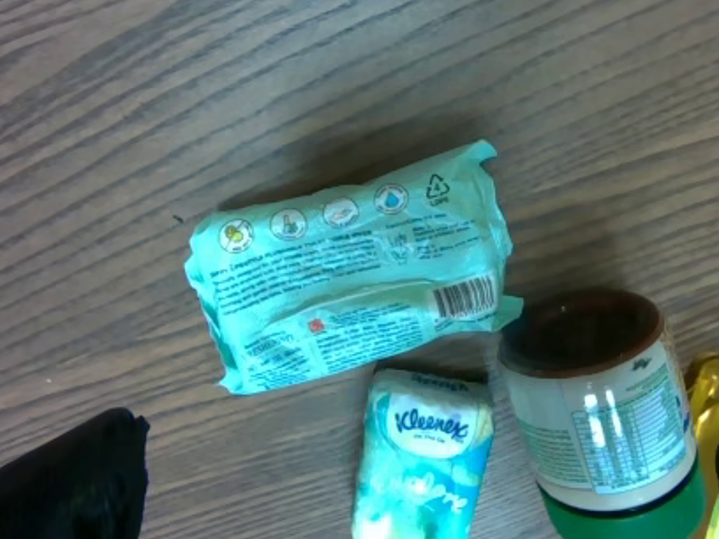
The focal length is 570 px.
**Tell me the sideways distance I'd have to cover to line up with the teal packet at (x=348, y=272). Round it.**
left: 4 centimetres

**Gripper needs to face the green lid. What's the shift across and up/down? Round it.**
right: 8 centimetres, down: 12 centimetres

**Measured only along the gripper's pointing direction, how far away from the fingertips is the green-lidded jar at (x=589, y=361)? Round it.**
9 centimetres

**Given the gripper's current pointing direction, how far ahead of the fingertips is the teal wipes pack at (x=429, y=427)? Round it.**
11 centimetres

